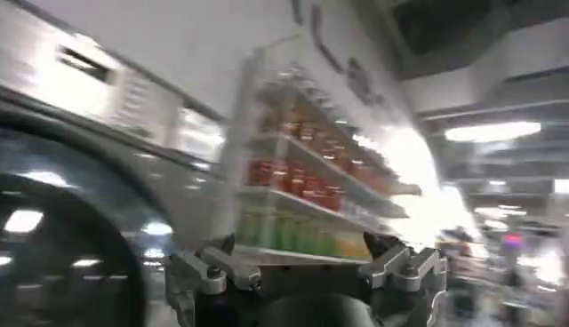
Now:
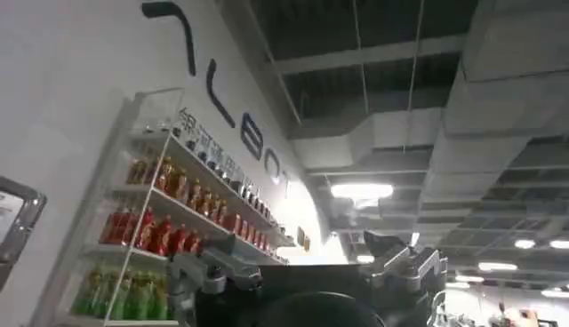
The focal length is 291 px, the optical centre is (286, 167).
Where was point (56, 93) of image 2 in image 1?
[196, 57]
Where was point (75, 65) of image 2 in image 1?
[205, 29]
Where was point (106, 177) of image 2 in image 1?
[241, 128]
